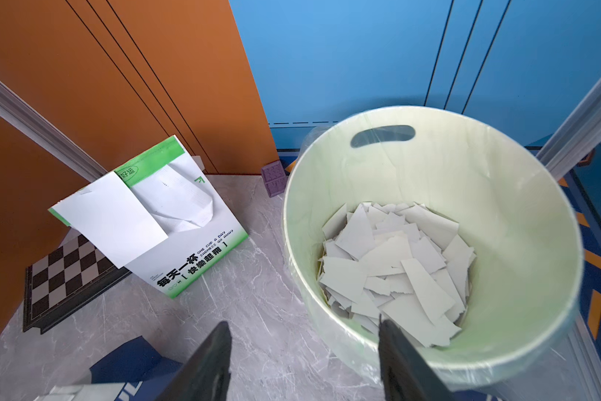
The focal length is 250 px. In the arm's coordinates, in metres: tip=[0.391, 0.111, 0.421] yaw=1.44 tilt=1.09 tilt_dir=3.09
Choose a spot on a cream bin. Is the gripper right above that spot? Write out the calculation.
Cream bin: pixel (526, 245)
Going straight down, the gripper lands at: (343, 373)
Gap right in the picture ≈ 0.204 m
Gap up in the picture ≈ 0.095 m
Picture right, in the arm's axes = (cos(yaw), sin(yaw)) = (cos(1.44), sin(1.44)) = (0.130, 0.991)
Picture up, in the arm's axes = (-sin(yaw), cos(yaw)) = (-0.991, 0.130)
Move = gap right × picture right + gap up × picture up = 0.204 × (0.130, 0.991) + 0.095 × (-0.991, 0.130) = (-0.068, 0.215) m
New position = tip + move = (0.391, 0.111) + (-0.068, 0.215) = (0.323, 0.326) m
Distance to move = √((-0.068)² + 0.215²) = 0.225 m
Lined up (within 0.02 m)? 0.225 ≥ 0.02, so no
